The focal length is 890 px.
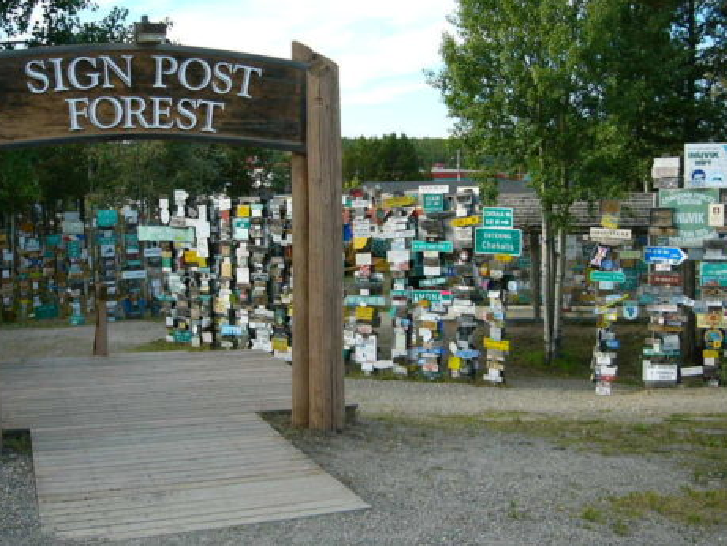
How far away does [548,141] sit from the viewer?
1790 cm

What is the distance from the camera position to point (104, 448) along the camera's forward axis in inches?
281

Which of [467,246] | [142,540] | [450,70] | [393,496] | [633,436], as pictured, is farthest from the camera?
[450,70]

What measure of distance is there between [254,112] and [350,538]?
151 inches

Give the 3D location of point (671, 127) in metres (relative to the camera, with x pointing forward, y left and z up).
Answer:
(19.79, -6.89, 3.27)

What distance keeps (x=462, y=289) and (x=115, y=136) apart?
26.8 feet

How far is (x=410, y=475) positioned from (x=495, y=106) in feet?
39.7

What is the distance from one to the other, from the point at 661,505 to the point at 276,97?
14.6 feet

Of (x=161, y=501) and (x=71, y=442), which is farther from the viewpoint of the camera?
(x=71, y=442)

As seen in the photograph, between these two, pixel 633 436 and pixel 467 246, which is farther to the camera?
pixel 467 246

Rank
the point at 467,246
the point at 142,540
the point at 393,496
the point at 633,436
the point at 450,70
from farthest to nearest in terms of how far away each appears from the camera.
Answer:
the point at 450,70 → the point at 467,246 → the point at 633,436 → the point at 393,496 → the point at 142,540

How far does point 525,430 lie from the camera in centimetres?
904

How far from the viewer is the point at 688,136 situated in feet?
64.4

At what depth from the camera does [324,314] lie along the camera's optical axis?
7771mm

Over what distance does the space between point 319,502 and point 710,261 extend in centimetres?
990

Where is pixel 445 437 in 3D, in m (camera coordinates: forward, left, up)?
(8.28, -0.76, -1.52)

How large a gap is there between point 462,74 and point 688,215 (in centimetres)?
570

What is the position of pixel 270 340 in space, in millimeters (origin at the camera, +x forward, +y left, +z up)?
(16317, 1685, -1215)

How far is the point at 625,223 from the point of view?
24.6 meters

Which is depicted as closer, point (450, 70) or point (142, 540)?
point (142, 540)

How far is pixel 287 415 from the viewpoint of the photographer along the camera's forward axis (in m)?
8.34

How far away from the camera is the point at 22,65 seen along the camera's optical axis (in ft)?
23.2

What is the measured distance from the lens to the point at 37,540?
527cm
